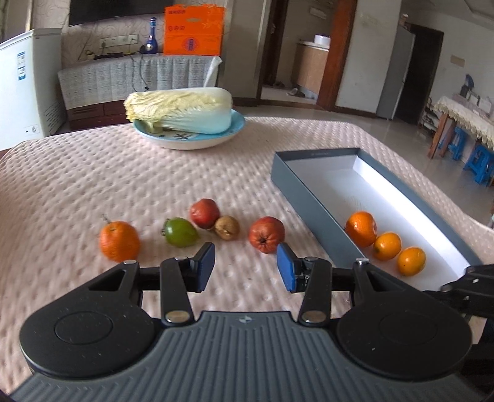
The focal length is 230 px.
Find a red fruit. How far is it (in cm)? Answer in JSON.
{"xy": [266, 234], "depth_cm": 20.4}
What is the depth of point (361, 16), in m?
1.778
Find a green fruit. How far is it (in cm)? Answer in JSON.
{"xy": [181, 233], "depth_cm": 20.1}
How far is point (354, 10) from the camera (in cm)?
172.2
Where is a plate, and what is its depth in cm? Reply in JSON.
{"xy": [190, 140], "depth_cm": 31.9}
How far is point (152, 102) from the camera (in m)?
0.347
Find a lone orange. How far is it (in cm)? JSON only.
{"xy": [119, 240], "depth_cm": 17.3}
